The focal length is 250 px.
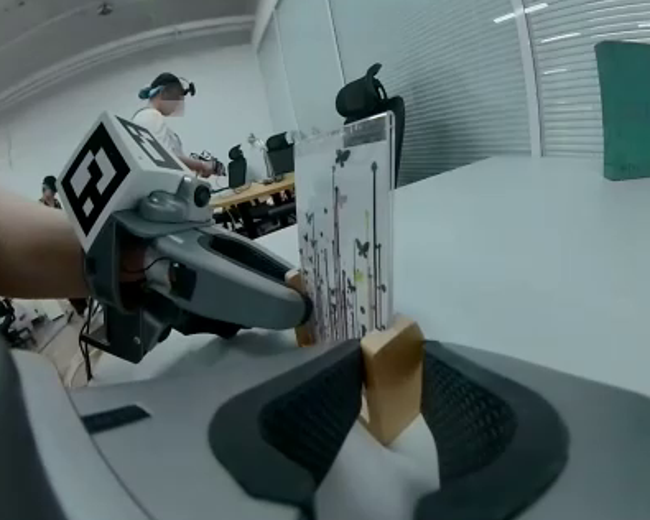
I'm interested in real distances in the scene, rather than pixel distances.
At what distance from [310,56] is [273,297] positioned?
7.163 ft

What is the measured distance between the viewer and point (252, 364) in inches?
8.31

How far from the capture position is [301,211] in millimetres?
138

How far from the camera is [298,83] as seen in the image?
2018mm

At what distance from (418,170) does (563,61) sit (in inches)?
31.04

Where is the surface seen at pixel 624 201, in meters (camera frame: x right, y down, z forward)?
(0.415, -0.068, 0.180)

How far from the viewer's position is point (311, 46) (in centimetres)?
154.5

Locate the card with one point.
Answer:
(348, 232)

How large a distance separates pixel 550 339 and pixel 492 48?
88.4 centimetres

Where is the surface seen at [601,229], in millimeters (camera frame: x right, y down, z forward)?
(309, -23, 169)

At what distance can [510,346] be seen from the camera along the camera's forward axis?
133 mm

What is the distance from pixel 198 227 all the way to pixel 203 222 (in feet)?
0.05

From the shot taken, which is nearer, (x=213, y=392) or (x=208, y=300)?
(x=208, y=300)

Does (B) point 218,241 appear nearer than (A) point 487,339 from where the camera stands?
No

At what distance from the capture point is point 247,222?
6.044ft

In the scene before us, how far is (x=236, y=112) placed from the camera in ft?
10.73

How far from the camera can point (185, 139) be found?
3.16 meters

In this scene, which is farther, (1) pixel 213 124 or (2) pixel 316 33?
(1) pixel 213 124
